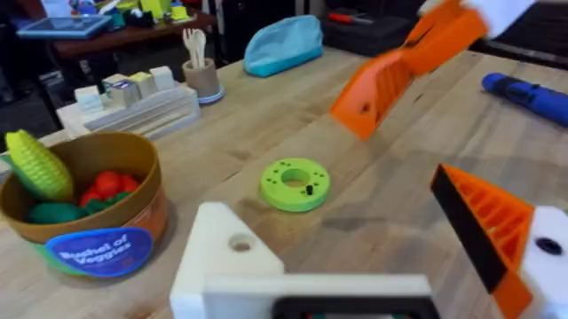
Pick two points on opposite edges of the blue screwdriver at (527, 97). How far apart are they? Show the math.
Physical span: about 4.3 cm
Edges: (523, 107), (533, 84)
Span in pixels = sqrt((533 - 523)^2 + (107 - 84)^2) = 25 px
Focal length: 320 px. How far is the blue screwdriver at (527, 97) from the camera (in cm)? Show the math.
Distance = focal length * physical span / span in pixels = 320 * 4.3 / 25 = 55.0 cm
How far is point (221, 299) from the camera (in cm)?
8.3
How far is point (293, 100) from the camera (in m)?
0.625
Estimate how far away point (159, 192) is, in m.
0.322
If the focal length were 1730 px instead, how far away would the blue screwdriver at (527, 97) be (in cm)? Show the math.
Distance = focal length * physical span / span in pixels = 1730 * 4.3 / 25 = 297.6 cm
